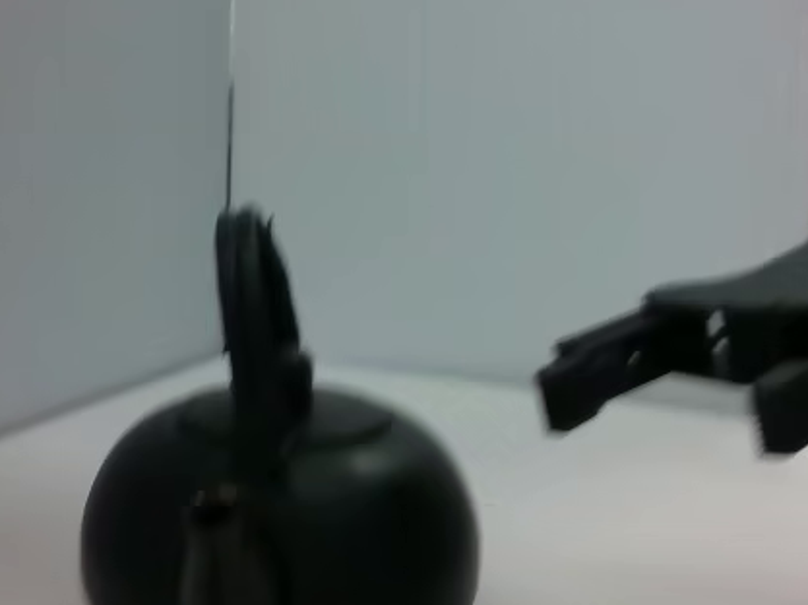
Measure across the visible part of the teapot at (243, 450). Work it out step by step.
Real size ≈ 11.2 cm
Edge pixels: (111, 450), (446, 450)
Size in pixels = 446 − 111 = 335 px
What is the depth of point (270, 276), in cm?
39.4
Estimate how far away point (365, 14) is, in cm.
83.7
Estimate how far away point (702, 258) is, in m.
0.760
